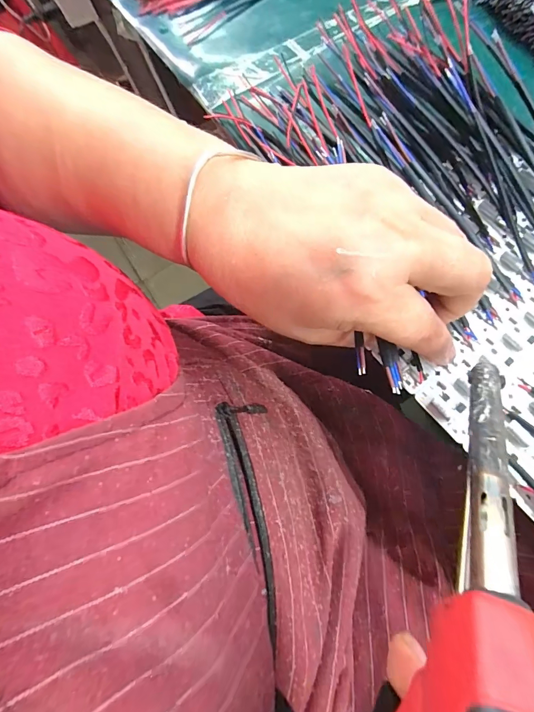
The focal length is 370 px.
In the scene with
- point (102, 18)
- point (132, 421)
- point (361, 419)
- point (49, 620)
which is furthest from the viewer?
point (102, 18)

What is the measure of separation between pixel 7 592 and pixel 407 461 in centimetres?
24.8

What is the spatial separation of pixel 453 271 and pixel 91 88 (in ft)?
0.700

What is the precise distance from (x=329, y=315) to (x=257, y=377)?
0.143 meters

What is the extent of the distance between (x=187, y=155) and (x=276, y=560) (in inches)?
8.05

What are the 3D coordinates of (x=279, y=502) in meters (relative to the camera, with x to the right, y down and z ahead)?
(0.011, 0.086, 0.226)

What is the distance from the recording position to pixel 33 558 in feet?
0.384

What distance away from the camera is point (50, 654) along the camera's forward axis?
0.353ft

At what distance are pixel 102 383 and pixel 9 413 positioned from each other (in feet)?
0.095

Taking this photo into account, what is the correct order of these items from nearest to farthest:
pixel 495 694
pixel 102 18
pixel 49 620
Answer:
1. pixel 495 694
2. pixel 49 620
3. pixel 102 18

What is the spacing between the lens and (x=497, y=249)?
21.7 cm

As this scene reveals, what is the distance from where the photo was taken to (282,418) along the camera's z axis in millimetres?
274

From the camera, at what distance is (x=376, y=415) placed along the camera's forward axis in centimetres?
29.9

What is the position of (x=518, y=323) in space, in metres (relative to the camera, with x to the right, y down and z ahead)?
(0.150, -0.019, 0.198)

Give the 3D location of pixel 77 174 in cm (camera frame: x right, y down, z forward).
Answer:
(-8.8, -8.9, 19.6)

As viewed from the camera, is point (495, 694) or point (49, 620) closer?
point (495, 694)

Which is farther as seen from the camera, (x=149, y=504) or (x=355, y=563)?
(x=355, y=563)

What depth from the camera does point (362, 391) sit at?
1.019ft

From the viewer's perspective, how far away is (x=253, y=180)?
167mm

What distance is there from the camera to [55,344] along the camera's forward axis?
0.148 metres

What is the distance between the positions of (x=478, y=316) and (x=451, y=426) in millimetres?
69

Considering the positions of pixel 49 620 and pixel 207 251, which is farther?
pixel 207 251

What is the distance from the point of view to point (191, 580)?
0.478 ft
